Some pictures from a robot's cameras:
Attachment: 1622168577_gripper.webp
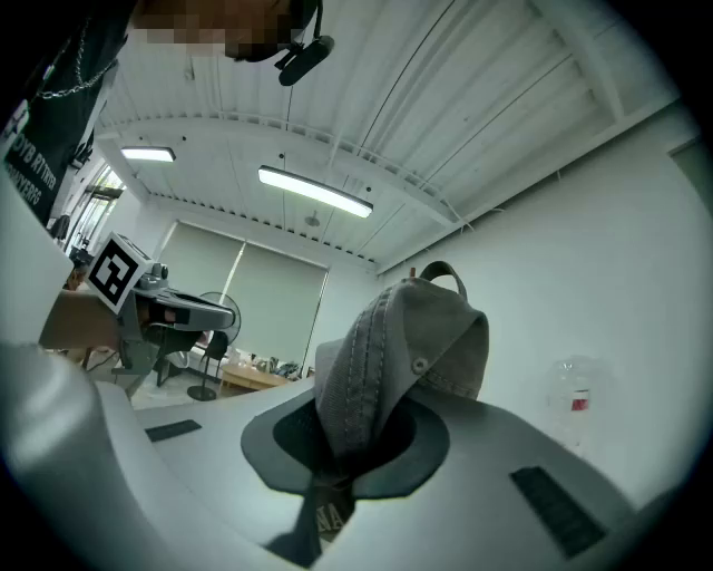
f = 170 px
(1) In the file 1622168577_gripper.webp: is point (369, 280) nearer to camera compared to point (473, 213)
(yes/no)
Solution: no
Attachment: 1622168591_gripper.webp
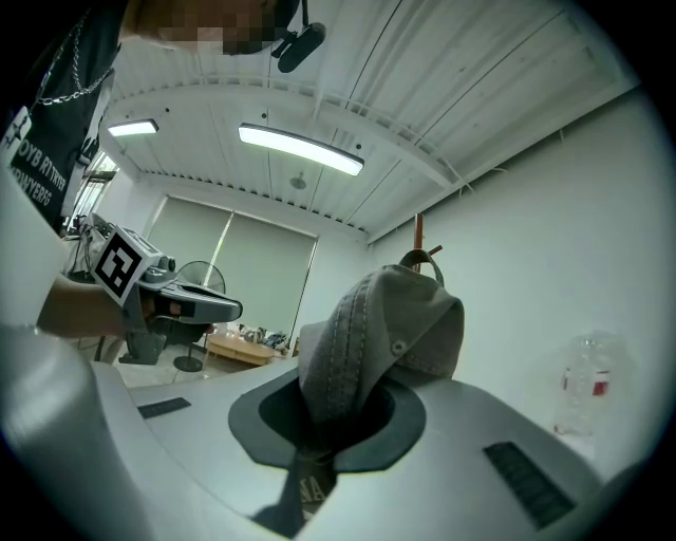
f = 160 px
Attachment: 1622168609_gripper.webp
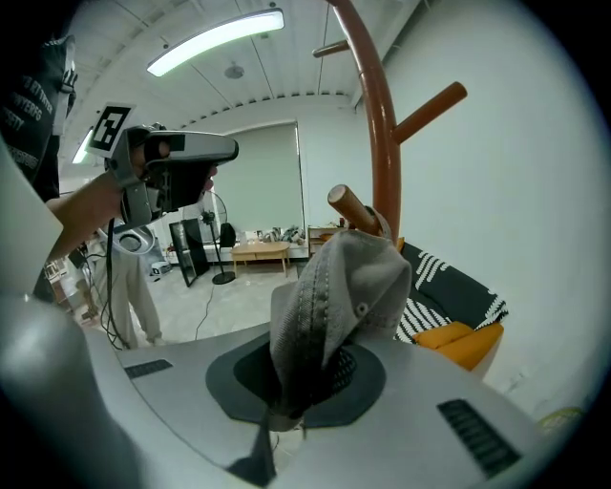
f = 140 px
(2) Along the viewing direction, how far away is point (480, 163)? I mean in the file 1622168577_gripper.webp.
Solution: 110cm
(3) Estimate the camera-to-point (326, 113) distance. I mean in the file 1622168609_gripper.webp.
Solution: 191cm
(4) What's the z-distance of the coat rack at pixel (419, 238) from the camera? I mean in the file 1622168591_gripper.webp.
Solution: 58cm
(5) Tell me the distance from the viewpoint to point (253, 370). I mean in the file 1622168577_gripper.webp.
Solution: 223cm
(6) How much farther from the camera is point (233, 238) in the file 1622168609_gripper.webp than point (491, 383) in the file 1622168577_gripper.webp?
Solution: 159cm
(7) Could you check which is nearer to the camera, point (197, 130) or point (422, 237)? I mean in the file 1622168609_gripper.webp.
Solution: point (422, 237)
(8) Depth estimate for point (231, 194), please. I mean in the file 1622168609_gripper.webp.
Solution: 245cm
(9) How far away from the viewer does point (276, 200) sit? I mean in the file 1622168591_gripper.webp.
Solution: 265cm
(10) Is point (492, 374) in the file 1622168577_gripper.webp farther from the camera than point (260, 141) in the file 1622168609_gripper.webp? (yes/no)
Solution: no
